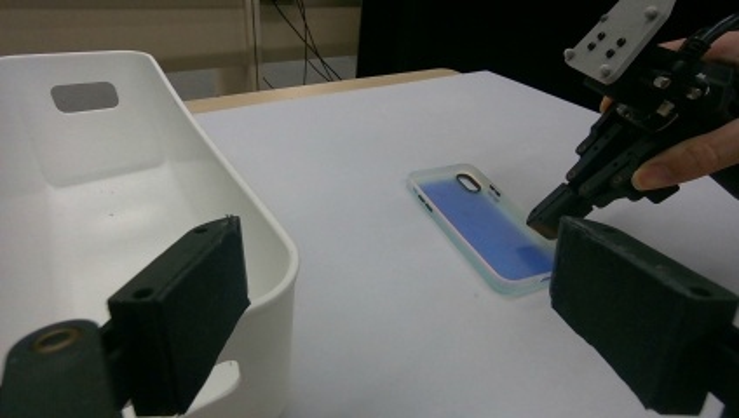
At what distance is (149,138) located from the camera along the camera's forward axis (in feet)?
0.973

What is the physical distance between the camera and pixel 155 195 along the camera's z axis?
0.289 metres

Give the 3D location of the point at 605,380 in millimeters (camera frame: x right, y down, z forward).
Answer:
(131, 95, 208)

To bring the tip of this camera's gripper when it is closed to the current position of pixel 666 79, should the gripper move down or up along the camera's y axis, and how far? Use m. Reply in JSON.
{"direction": "up", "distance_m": 0.077}

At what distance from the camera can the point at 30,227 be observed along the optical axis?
0.231 meters

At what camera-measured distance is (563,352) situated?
220mm

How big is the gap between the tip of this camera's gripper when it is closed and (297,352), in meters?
0.125

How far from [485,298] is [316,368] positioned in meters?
0.119

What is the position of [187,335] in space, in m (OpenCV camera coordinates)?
(-0.032, 0.022, 0.067)

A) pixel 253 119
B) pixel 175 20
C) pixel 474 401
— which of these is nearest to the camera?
pixel 474 401

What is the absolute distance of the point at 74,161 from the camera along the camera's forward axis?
27.7 centimetres

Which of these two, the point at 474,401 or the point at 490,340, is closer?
the point at 474,401

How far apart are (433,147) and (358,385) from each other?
29.6cm

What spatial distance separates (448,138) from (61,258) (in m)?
0.380

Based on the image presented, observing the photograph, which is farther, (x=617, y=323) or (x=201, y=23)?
(x=201, y=23)

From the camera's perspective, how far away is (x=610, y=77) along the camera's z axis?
0.202m

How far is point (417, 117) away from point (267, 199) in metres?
0.261

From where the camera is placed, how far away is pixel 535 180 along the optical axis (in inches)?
15.27

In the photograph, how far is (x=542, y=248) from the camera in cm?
29.7

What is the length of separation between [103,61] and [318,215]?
185 mm

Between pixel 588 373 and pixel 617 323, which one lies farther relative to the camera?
pixel 588 373

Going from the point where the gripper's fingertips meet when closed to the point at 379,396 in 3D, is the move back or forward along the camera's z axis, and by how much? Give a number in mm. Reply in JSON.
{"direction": "forward", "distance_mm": 76}

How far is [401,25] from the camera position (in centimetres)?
142.2

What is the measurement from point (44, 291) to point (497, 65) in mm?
1313

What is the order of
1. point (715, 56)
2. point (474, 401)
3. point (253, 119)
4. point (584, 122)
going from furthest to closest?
point (584, 122) > point (253, 119) > point (715, 56) > point (474, 401)

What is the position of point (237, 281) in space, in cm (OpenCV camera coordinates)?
(-3.0, 1.7, 8.8)

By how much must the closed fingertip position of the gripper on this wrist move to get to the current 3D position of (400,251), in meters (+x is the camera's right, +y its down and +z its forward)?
(0.013, 0.024, 0.166)
